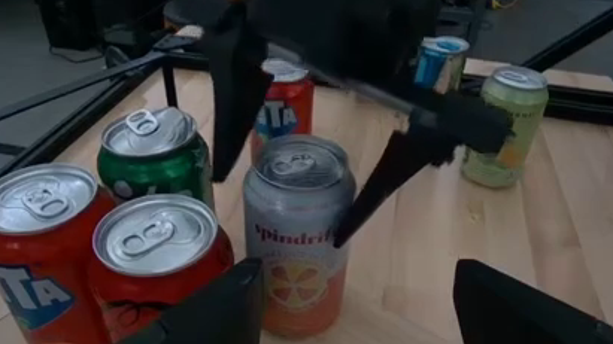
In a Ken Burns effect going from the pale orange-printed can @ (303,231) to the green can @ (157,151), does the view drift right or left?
left
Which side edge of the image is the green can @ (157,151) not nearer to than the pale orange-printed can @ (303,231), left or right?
right
